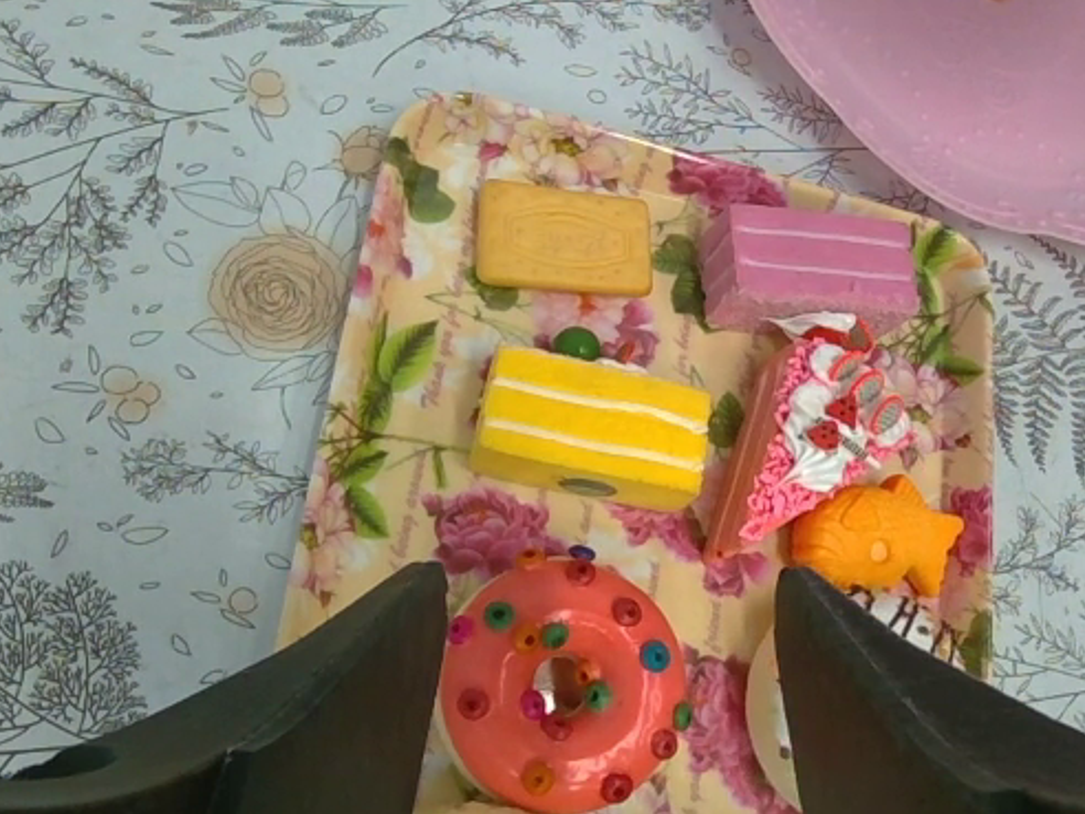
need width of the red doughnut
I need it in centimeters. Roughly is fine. 6
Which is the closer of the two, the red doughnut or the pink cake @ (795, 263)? red doughnut
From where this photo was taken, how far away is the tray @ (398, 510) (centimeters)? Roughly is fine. 27
